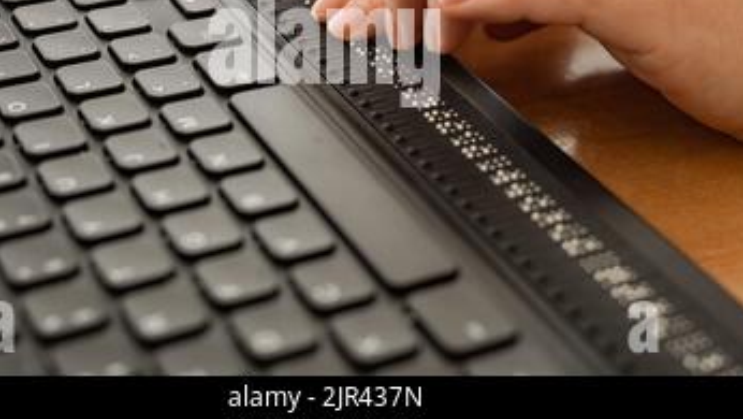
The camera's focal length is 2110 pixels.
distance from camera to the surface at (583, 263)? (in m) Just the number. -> 0.587
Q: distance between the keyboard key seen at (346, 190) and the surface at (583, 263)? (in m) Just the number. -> 0.070
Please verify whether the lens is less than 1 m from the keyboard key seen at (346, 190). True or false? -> true
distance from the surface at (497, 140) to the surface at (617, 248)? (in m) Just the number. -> 0.064
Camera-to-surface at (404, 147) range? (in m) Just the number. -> 0.633
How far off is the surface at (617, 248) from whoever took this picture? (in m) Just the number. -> 0.596
